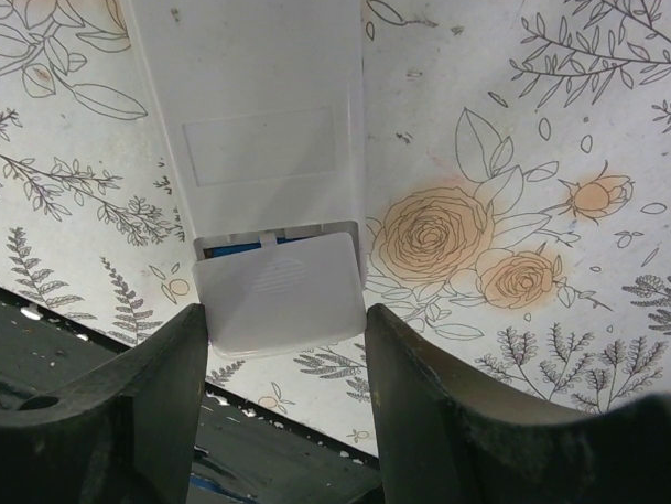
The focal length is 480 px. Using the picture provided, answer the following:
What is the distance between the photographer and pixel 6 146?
130mm

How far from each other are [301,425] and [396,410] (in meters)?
0.13

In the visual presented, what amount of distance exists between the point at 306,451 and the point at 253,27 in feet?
0.64

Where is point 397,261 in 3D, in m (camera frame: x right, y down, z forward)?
(0.021, 0.004, 0.172)

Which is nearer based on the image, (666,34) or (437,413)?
(437,413)

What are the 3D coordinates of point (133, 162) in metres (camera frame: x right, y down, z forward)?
(-0.061, -0.027, 0.138)

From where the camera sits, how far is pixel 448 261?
17.5cm

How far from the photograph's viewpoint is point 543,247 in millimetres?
176

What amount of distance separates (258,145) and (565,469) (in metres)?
0.10

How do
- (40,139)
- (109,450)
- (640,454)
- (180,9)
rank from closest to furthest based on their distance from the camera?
(640,454) → (109,450) → (180,9) → (40,139)

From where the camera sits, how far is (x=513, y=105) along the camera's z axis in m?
0.14

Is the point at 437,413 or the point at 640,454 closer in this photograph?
the point at 640,454

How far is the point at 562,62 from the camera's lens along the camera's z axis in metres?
0.14

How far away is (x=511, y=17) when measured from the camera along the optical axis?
130mm

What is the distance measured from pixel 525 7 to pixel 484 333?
119 millimetres

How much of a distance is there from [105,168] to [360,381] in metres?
0.13

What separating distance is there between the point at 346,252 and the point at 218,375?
0.09 metres

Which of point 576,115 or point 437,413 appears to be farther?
point 576,115

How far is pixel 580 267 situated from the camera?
183 mm

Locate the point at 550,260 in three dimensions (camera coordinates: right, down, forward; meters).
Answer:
(0.077, 0.003, 0.180)

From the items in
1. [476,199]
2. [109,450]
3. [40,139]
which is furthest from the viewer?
[476,199]

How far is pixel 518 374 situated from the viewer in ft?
0.71

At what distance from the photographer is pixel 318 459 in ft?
0.78
